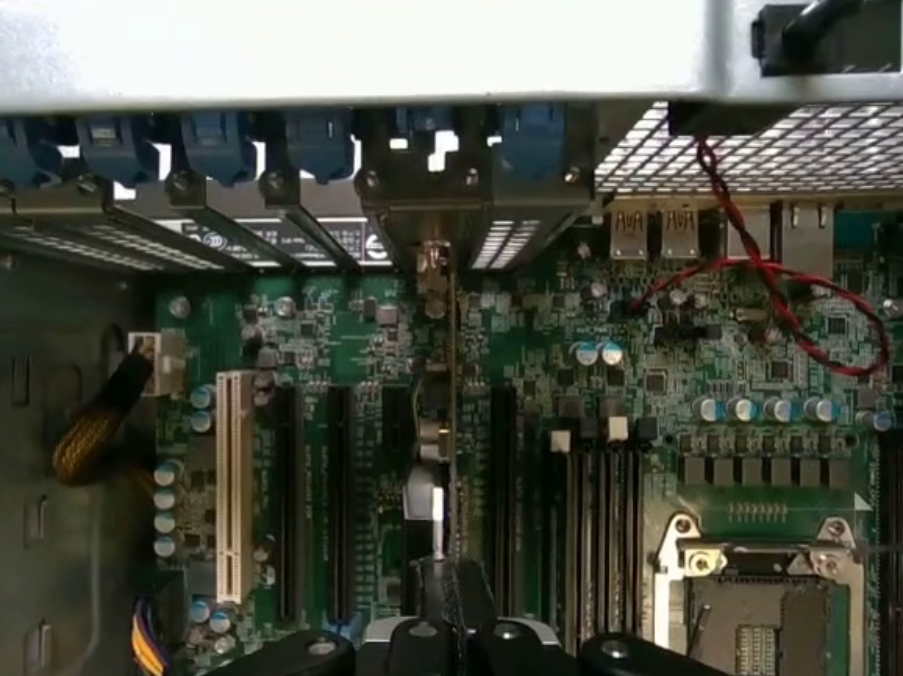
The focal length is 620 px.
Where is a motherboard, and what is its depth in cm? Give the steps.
Position in the image: (664, 478)
Edges: (158, 431), (884, 479)
Apparent span = sqrt((884 - 158)^2 + (479 - 431)^2) = 728 px
True span: about 27.8 cm
Depth = focal length * true span / apparent span = 620 * 27.8 / 728 = 23.7 cm
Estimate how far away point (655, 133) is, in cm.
14.4
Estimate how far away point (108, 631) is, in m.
0.22
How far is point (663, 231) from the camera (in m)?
0.22
